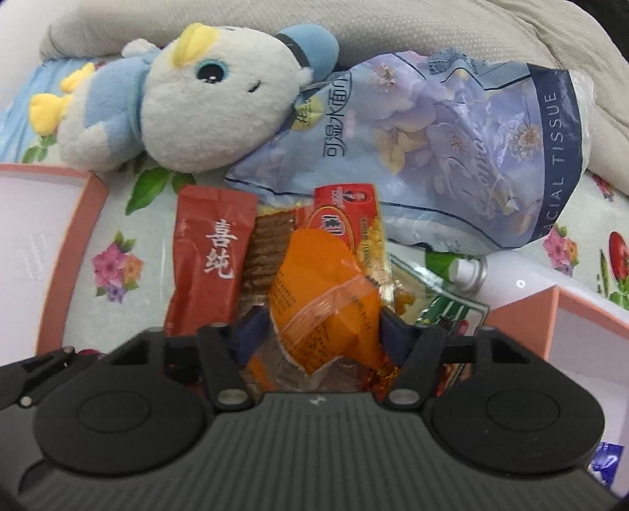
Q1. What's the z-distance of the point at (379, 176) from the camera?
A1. 20.6 cm.

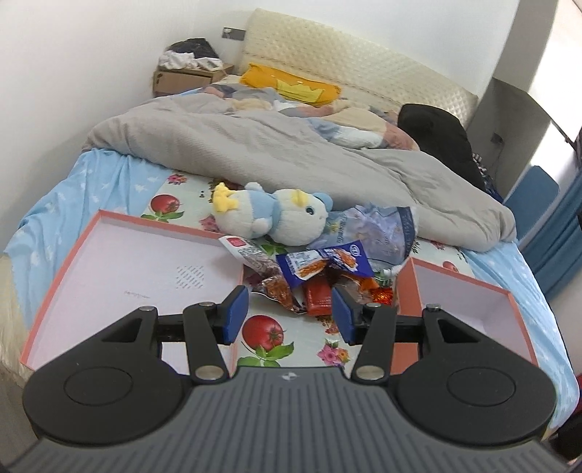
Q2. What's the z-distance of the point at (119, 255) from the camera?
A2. 43.5 cm.

